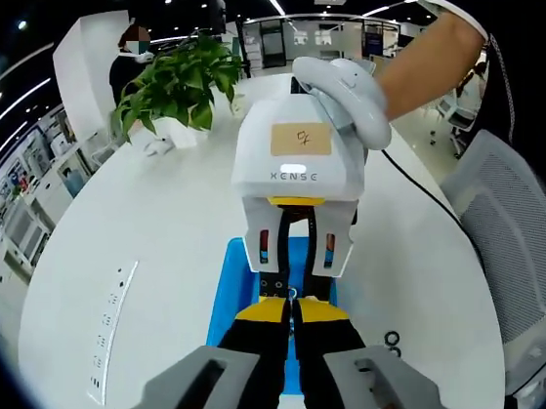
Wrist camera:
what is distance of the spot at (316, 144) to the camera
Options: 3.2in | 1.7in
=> 3.2in
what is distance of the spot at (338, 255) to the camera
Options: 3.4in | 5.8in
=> 5.8in
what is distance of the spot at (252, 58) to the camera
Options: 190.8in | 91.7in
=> 190.8in
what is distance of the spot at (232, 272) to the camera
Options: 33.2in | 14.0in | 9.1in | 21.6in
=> 9.1in
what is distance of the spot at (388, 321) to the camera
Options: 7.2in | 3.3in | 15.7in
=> 7.2in
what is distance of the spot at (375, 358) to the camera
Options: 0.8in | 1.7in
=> 1.7in
